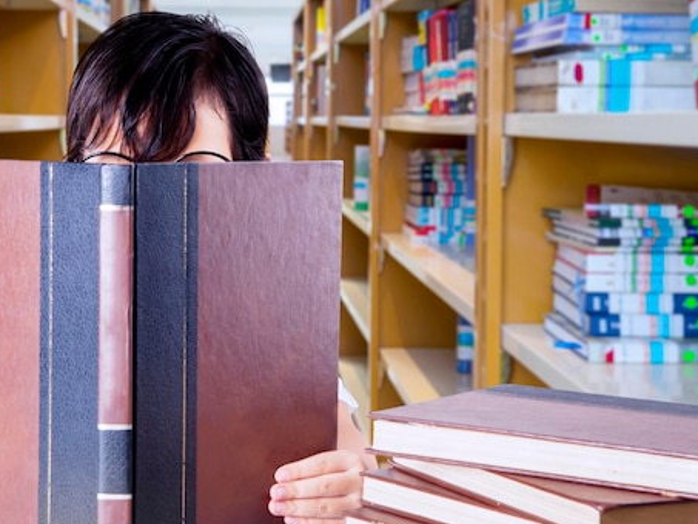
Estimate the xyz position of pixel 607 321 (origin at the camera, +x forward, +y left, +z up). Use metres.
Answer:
(1.77, -0.40, -0.09)

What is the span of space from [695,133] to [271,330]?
625 millimetres

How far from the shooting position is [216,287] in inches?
30.2

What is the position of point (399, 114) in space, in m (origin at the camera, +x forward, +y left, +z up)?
(3.75, -0.17, 0.48)

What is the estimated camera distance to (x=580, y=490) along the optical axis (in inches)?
25.4

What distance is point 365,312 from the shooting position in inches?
173

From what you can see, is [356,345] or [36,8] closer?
[36,8]

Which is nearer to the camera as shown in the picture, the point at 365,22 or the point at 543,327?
the point at 543,327

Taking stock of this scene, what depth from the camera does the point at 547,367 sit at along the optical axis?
171cm

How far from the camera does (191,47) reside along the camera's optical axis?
138 cm

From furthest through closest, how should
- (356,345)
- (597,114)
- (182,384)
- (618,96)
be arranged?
(356,345), (618,96), (597,114), (182,384)

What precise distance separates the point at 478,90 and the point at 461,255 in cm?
105

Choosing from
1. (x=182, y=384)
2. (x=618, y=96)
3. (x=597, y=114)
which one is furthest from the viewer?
(x=618, y=96)

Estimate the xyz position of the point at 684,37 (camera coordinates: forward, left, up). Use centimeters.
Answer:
(181, -52, 35)

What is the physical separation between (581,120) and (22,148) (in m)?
2.84

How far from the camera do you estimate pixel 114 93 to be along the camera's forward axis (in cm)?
132

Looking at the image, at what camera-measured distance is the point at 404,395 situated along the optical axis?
2969 millimetres

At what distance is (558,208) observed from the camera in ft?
6.60

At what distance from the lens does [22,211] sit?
75 centimetres

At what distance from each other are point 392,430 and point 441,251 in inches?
98.9

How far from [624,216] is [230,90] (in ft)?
2.25

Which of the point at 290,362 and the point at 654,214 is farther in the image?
the point at 654,214

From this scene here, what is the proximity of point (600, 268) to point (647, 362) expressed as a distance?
0.52 feet
